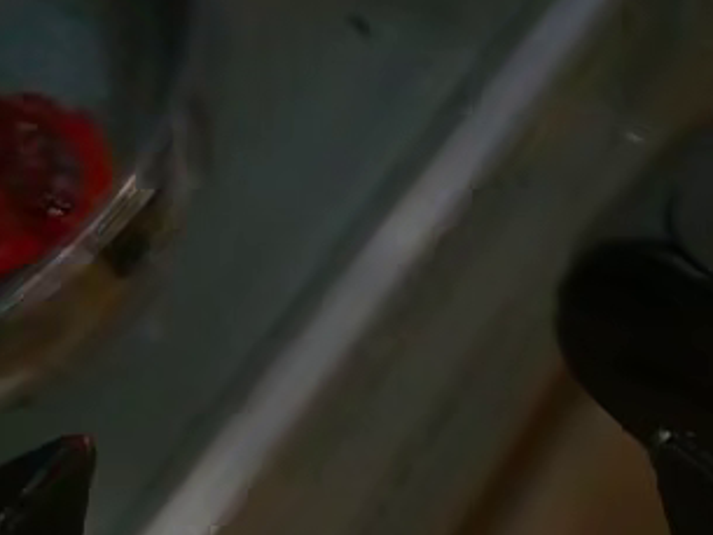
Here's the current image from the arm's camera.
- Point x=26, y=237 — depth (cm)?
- Approximately 22 cm
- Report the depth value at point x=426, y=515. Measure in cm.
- Approximately 45 cm
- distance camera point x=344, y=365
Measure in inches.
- Approximately 9 in
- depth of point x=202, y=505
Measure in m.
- Approximately 0.21 m
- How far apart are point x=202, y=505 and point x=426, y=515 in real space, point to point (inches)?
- Approximately 10 in
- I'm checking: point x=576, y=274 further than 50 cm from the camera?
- No
